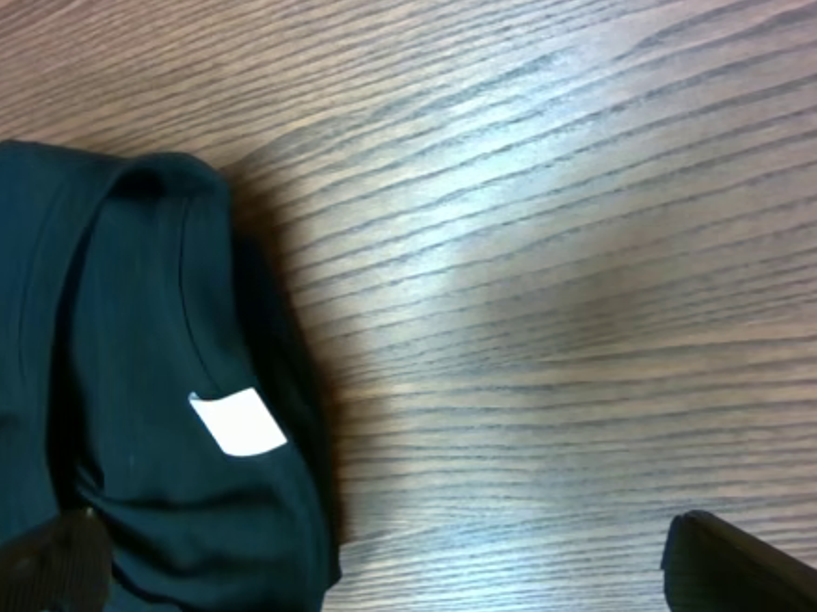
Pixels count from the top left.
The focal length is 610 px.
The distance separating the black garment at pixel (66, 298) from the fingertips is 0.189 m.
